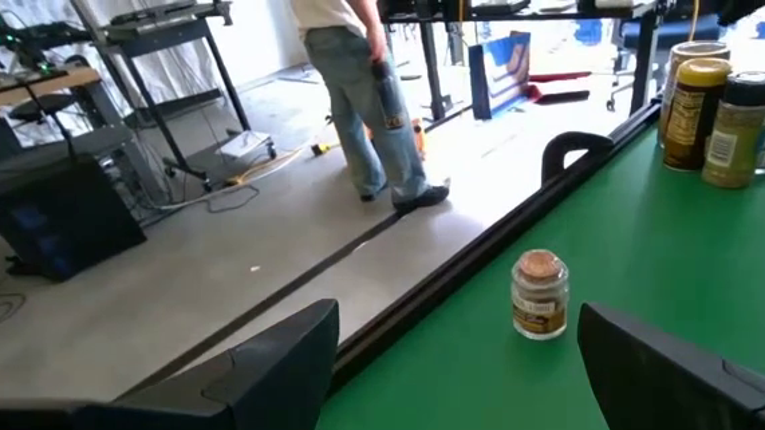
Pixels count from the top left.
- If you read the photo like a line of Hebrew text, does the lid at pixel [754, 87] come after or before the middle?
- Before
- Is the claim 'the lid is not on the left side of the photo' correct?
- Yes
